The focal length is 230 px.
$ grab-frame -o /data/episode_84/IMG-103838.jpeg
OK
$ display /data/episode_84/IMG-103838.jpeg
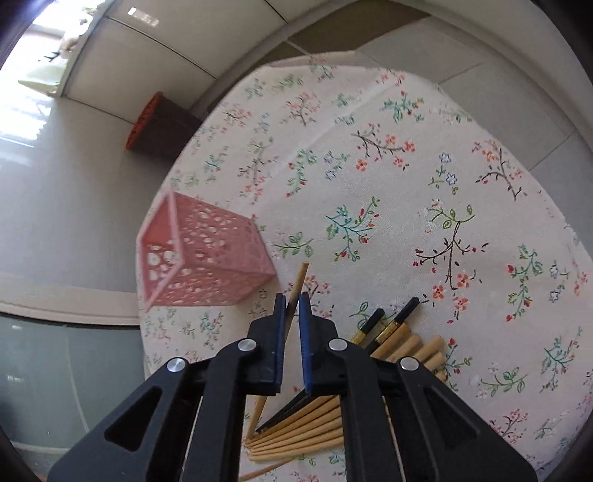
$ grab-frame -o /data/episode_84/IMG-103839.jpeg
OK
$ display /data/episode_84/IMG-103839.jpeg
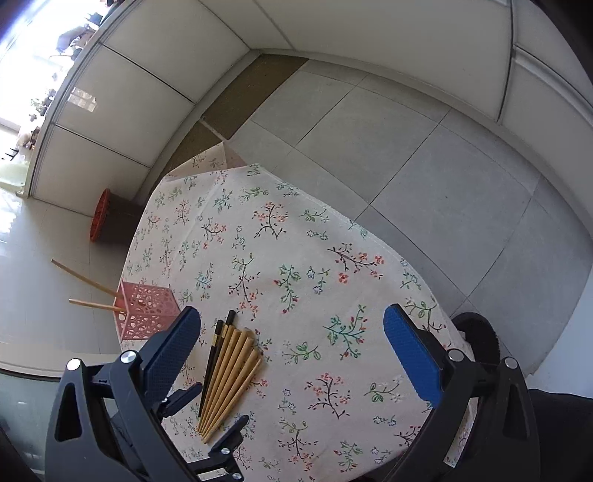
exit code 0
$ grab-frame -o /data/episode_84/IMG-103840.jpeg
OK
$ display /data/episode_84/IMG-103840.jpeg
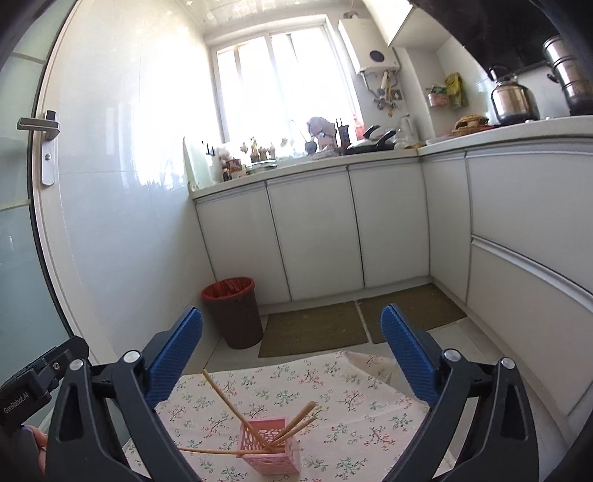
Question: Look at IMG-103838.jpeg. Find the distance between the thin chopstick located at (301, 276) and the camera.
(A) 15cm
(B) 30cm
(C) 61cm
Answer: A

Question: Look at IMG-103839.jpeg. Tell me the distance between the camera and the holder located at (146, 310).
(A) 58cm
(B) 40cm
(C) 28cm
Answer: C

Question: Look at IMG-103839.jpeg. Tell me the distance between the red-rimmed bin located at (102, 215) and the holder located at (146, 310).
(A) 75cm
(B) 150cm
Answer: A

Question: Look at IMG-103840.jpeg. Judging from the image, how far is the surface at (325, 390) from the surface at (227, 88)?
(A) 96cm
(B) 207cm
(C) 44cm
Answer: B

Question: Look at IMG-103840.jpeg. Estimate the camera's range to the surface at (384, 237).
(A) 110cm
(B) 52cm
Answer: A

